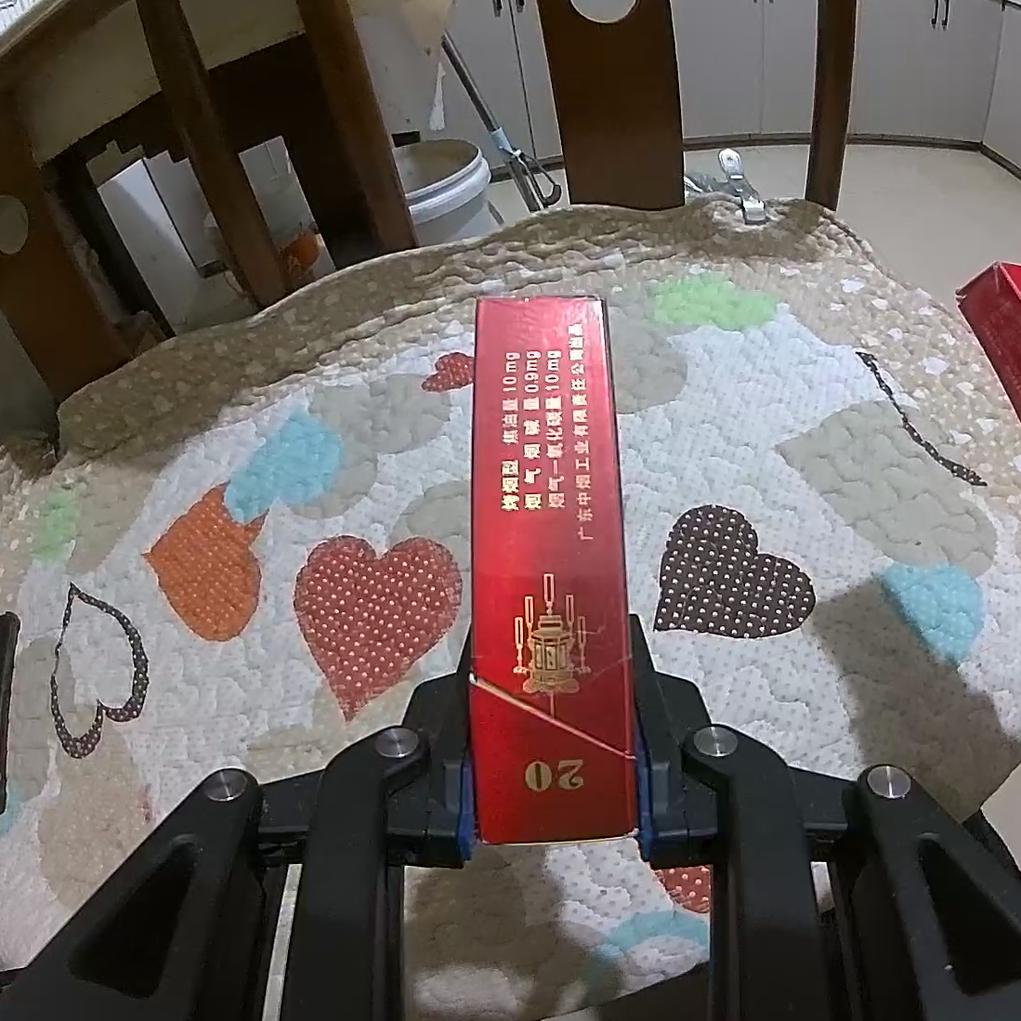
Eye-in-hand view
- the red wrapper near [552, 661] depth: 3 in
